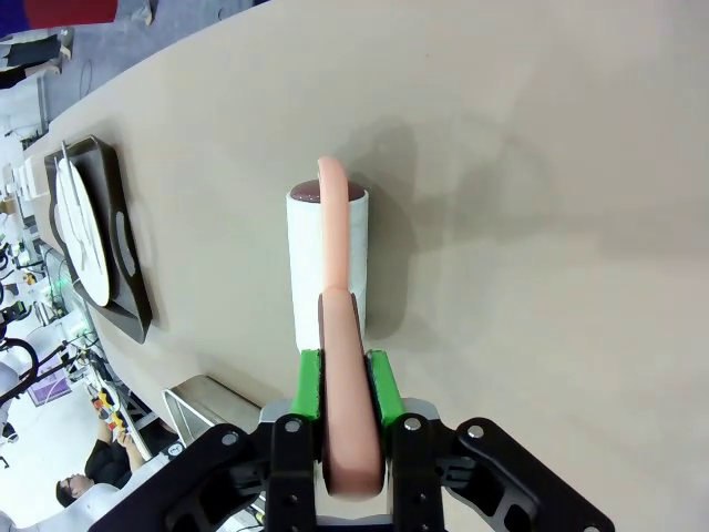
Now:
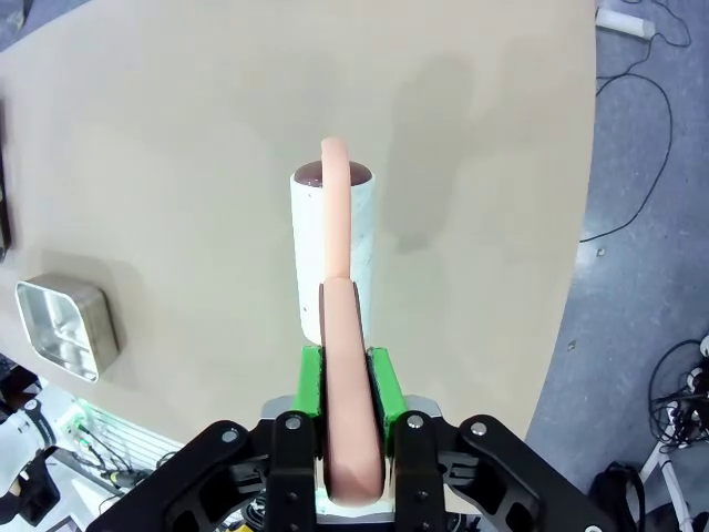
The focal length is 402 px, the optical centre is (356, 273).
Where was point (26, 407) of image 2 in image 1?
[168, 451]
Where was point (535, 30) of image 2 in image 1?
out of view
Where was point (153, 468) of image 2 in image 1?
hidden
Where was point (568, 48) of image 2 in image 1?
out of view
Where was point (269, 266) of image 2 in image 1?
hidden
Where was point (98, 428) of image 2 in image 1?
hidden
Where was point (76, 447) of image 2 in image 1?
hidden
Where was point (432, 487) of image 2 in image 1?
on the gripper
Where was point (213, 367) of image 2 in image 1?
out of view
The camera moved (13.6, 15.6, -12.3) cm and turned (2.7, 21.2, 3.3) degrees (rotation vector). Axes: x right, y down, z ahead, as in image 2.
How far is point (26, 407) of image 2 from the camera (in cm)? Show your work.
In image 1: (168, 451)
Lens distortion: too large to triangulate
Depth ≈ 69.2 cm
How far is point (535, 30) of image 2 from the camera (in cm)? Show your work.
In image 1: out of view, so can't triangulate
Depth ≈ 24.7 cm
